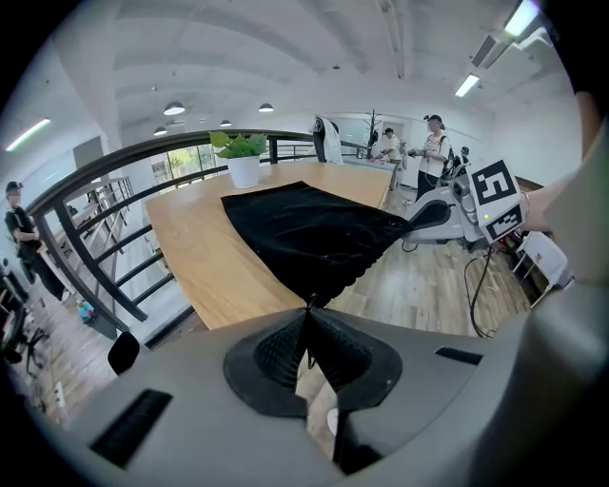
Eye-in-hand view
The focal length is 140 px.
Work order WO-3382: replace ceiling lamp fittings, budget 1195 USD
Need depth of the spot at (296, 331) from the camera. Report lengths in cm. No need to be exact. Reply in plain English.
It's about 9cm away.
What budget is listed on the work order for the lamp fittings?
The listed budget is 1195 USD.
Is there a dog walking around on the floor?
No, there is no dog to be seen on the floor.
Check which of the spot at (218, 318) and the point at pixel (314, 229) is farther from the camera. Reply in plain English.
That would be the point at pixel (314, 229).
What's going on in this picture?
A gripper pinches one corner of a black cloth over a wooden table while another gripper holds the opposite side, in a bright room with several people in the background.
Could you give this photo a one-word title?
Teamwork
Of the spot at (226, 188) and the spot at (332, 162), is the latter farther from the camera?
yes
